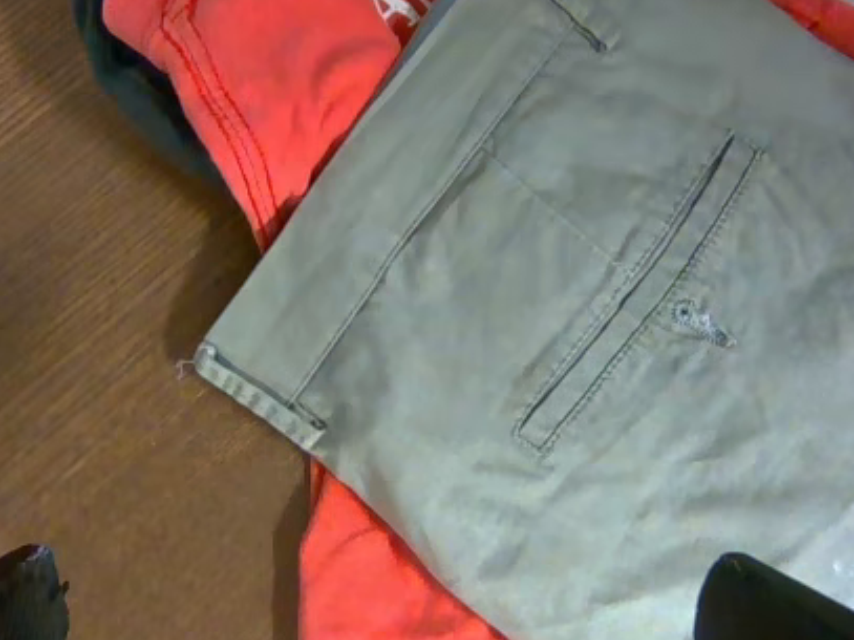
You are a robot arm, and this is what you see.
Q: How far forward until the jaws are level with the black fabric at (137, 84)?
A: Looks like 0.154 metres.
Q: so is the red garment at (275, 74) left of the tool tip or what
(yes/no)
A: Yes.
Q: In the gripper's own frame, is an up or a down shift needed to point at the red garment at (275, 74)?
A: Go up.
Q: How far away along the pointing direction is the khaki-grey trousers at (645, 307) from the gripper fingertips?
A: 0.149 metres.
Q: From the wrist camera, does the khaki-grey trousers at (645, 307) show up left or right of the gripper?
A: My answer: right.
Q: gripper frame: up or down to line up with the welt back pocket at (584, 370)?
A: Move the gripper down.
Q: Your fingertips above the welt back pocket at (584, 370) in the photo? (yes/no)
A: No.
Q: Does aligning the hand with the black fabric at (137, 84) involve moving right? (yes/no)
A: No.
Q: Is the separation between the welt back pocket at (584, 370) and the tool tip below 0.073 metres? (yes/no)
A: No.
